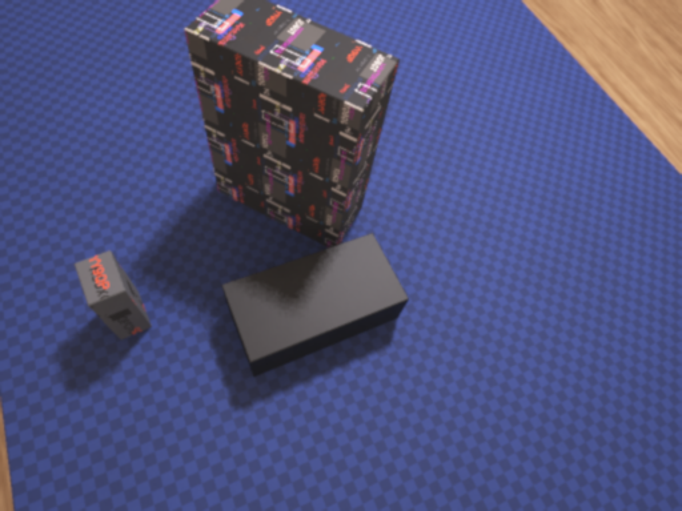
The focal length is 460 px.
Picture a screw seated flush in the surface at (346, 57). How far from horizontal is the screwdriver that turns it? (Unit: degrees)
90
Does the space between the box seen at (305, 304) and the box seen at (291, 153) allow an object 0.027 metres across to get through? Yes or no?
no
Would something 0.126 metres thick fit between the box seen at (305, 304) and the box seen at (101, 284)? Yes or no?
no
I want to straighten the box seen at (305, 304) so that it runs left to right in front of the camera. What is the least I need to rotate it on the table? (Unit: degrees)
24
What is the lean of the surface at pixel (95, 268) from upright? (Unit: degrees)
90
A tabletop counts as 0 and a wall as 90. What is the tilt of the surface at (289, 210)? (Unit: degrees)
90
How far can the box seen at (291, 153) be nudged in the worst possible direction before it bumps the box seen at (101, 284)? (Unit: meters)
0.134
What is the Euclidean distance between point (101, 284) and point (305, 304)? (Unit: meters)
0.159
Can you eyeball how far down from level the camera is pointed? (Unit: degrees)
61
